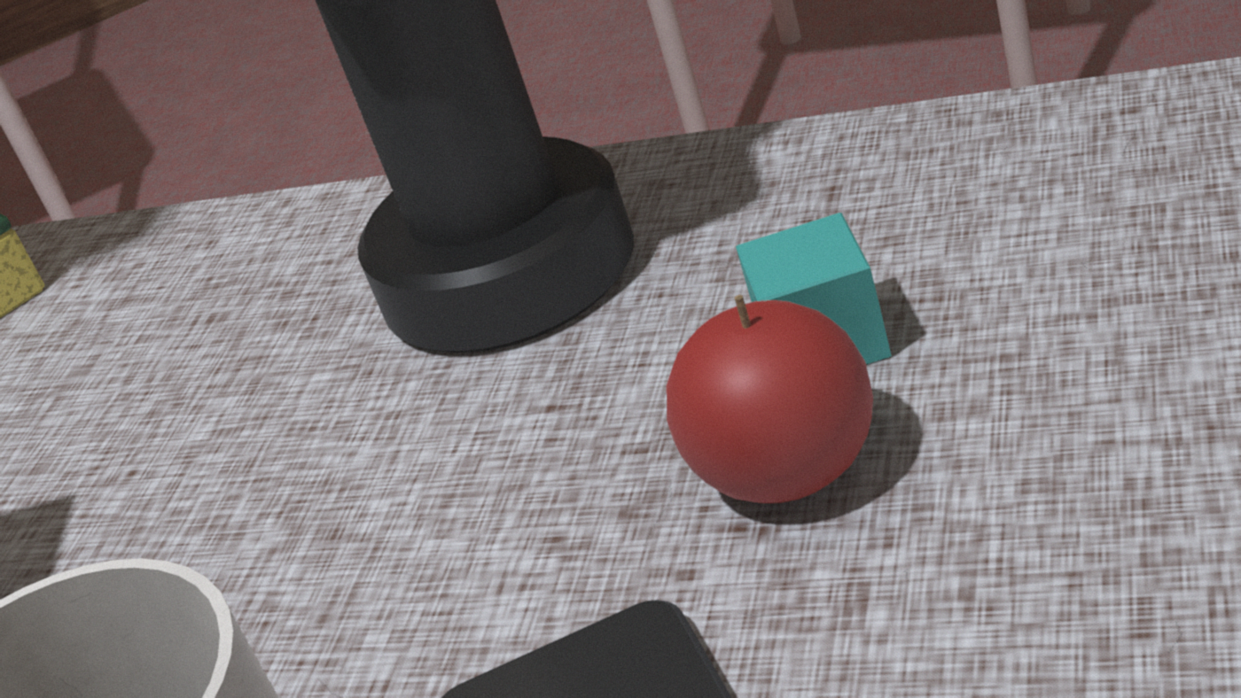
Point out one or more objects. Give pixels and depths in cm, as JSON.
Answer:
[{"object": "cube", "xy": [819, 278], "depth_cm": 54.7}]

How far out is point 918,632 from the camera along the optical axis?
466 mm

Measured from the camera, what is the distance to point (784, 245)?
567 millimetres

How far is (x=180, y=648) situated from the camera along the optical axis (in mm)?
425

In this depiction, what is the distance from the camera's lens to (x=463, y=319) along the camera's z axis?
2.042 ft

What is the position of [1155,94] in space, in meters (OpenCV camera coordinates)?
(0.198, -0.094, 0.650)

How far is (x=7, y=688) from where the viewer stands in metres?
0.420

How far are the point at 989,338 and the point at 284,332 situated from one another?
279 mm

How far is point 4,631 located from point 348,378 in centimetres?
24.1

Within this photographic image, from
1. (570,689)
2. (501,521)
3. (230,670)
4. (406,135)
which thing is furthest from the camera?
(406,135)

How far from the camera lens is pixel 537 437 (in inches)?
22.96

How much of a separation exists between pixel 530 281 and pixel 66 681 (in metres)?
0.239

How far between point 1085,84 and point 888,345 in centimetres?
17.3

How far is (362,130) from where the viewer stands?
2.502 meters

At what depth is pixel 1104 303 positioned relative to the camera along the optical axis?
558 mm

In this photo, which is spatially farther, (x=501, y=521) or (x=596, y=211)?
(x=596, y=211)

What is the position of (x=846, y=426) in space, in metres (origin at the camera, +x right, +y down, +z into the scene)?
(0.064, 0.022, 0.496)

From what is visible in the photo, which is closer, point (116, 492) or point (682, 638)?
point (682, 638)
